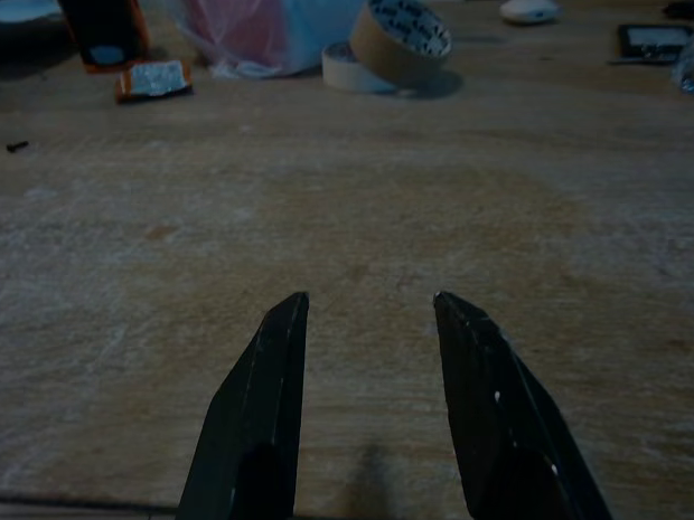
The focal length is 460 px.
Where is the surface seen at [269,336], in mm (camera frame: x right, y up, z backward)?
(-15, -14, -86)

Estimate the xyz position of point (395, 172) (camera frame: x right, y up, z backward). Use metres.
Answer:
(0.030, 0.054, -0.281)

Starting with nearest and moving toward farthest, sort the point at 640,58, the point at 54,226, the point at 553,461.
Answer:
the point at 553,461
the point at 54,226
the point at 640,58

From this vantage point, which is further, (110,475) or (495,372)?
(110,475)

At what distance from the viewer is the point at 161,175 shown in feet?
0.959

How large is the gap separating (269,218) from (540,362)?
152 millimetres

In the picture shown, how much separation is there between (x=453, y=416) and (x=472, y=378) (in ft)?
0.049

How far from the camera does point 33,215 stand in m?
0.263

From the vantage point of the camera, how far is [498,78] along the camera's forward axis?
0.395 metres

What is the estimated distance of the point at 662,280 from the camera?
0.646ft

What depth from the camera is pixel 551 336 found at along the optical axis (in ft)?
0.582

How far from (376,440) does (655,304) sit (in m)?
0.130

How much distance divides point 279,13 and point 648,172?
31.3 cm

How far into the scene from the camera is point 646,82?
0.374 metres

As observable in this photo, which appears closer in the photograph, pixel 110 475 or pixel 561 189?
pixel 110 475

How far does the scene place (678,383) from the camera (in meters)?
0.159

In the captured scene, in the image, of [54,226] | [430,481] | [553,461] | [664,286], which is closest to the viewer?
[553,461]

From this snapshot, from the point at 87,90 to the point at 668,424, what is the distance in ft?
1.633

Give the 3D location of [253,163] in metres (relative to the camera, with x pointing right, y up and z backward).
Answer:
(-0.061, 0.063, -0.299)

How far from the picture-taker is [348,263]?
21.7 centimetres

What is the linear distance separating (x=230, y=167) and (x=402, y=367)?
0.188 meters

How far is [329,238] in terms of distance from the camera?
0.232 meters

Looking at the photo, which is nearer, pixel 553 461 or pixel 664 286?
pixel 553 461
